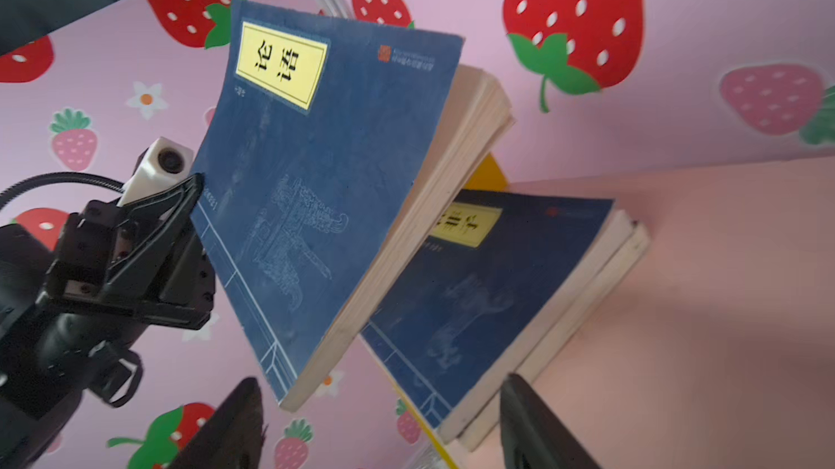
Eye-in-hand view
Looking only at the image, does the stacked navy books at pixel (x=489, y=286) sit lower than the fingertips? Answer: no
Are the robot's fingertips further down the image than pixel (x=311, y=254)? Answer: yes
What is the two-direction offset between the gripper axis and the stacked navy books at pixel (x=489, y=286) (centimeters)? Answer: 5.9 to the right and 4.6 down
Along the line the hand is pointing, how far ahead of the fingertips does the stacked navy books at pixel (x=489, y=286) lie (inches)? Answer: 3.6
